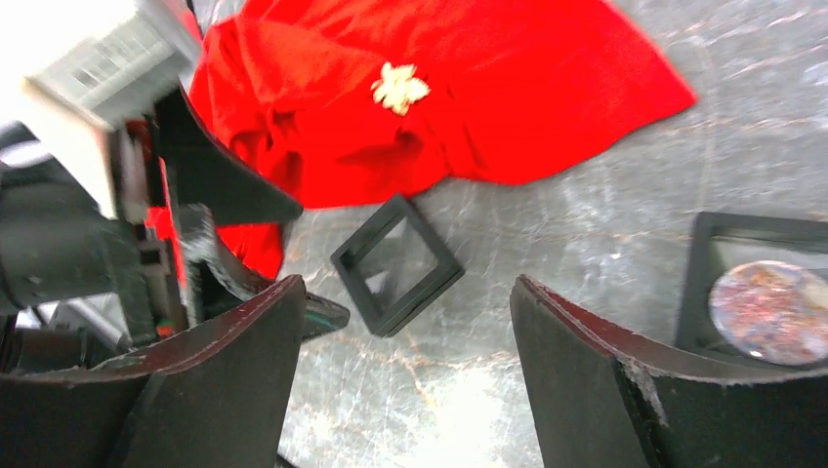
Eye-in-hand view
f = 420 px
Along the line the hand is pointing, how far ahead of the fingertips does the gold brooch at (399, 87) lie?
0.201 meters.
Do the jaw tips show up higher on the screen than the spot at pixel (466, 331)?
Yes.
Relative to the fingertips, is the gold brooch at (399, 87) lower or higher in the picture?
Higher.
